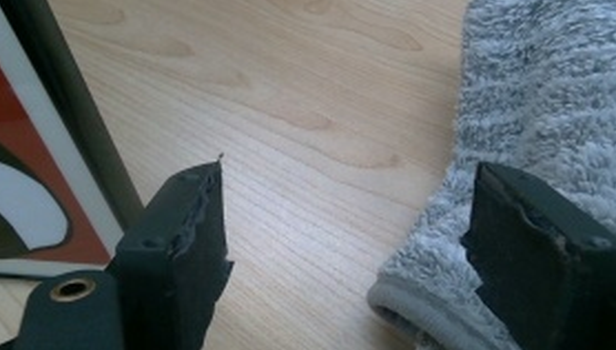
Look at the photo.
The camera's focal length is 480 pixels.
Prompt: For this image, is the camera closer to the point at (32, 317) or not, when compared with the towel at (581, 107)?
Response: Yes

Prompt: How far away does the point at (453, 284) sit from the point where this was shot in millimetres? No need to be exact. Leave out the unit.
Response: 122

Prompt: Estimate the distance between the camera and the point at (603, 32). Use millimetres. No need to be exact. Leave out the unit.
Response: 133

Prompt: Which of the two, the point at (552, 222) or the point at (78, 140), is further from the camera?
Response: point at (78, 140)

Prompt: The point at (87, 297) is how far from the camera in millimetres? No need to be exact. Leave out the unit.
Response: 63

